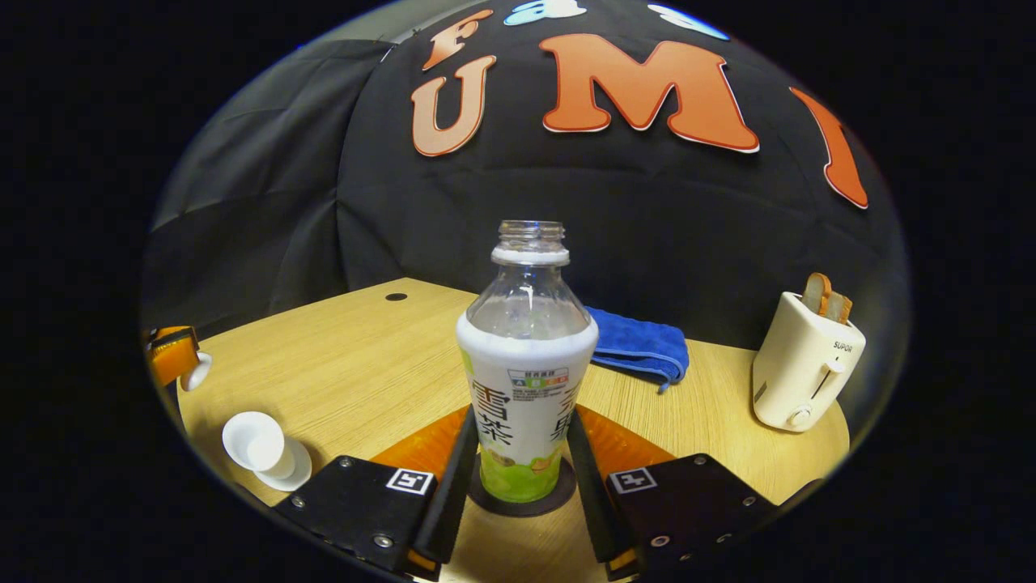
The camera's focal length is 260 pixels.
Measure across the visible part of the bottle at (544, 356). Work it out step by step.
Physical size ≈ 4.9 cm
Edge pixels: (465, 369), (594, 348)
Apparent size = √((594 - 465)² + (369 - 348)²) = 131 px
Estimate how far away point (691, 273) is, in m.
0.353
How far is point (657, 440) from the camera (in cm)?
19.8
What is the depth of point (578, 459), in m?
0.093
